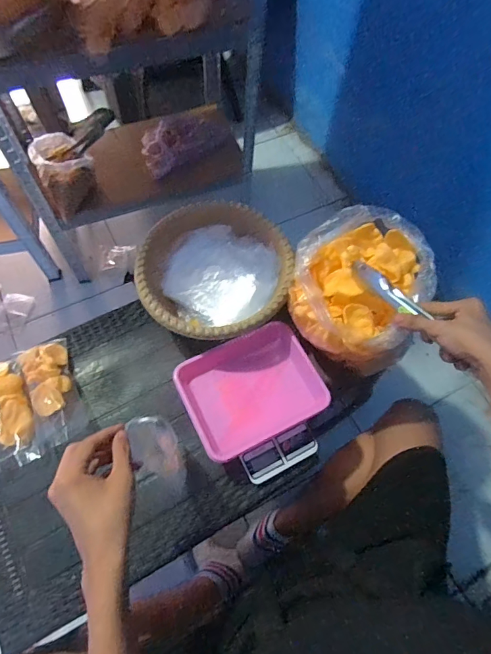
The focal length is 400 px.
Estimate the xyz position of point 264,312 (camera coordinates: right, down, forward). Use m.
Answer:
(0.031, -0.024, 0.666)

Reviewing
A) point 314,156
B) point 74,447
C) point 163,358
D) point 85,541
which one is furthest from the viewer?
point 314,156

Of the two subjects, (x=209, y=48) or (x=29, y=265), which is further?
(x=29, y=265)

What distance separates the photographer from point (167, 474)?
672mm

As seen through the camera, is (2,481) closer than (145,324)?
Yes

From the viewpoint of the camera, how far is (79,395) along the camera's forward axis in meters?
0.718

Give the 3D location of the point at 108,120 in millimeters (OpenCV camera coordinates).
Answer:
(-567, -859, 1658)

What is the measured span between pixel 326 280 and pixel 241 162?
0.723 meters

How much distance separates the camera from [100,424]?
2.282 feet

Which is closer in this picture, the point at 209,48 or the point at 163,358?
the point at 163,358

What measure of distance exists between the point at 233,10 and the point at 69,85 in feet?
3.193

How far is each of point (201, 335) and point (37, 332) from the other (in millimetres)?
860

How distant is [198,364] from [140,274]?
0.620ft

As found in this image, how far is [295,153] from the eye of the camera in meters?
1.710

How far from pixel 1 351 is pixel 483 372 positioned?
4.211ft

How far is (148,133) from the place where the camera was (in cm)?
117.1

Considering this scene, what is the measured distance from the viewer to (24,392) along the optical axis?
702mm

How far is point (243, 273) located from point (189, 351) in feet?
0.610

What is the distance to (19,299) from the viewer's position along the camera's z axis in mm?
1347

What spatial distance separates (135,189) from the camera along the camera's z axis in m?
1.313

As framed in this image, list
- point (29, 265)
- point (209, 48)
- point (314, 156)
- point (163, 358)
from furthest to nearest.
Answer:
point (314, 156) → point (29, 265) → point (209, 48) → point (163, 358)

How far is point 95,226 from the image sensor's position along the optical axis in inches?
58.13

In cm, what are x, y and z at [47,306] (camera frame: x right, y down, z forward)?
(-65.8, -6.7, 132.5)
